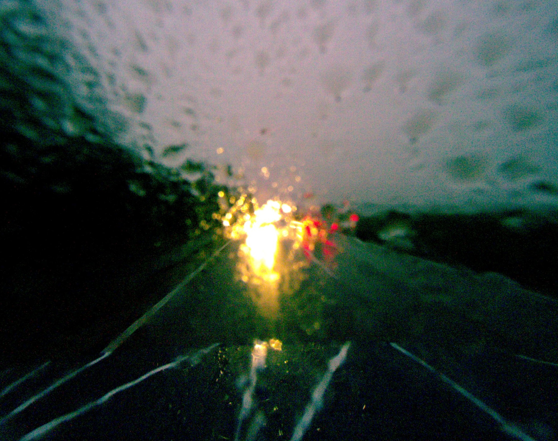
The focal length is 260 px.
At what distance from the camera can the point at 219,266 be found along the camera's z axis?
25.5 feet

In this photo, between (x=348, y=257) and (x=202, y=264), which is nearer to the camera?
(x=202, y=264)

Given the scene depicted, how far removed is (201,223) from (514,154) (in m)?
30.6

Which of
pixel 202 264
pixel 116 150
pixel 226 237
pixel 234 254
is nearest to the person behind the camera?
pixel 202 264

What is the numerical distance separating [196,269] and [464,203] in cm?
700

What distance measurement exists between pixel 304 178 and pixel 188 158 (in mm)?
30329

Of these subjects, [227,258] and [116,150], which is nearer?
[227,258]

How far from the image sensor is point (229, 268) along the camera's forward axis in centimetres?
760

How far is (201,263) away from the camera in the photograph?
28.3ft

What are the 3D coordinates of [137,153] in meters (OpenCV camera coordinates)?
(-7.67, -3.57, 13.26)

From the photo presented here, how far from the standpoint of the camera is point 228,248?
11592 millimetres

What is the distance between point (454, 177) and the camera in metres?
2.13

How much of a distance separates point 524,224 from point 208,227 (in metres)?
46.7

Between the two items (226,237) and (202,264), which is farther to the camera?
(226,237)

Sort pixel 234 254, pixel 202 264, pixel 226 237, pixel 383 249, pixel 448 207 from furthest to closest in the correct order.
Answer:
pixel 226 237 → pixel 383 249 → pixel 234 254 → pixel 202 264 → pixel 448 207

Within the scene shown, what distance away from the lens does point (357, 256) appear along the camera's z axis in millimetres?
9964

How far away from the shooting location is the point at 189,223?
2670 centimetres

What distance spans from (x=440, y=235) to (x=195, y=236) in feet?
75.8

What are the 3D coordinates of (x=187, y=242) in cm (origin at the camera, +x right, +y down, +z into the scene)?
(-598, 141, 1615)

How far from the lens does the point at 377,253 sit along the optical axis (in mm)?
10837

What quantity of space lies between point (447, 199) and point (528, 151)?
69 cm

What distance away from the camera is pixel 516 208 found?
1.89 metres

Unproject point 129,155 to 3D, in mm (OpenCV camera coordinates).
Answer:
(-6840, -2935, 11153)
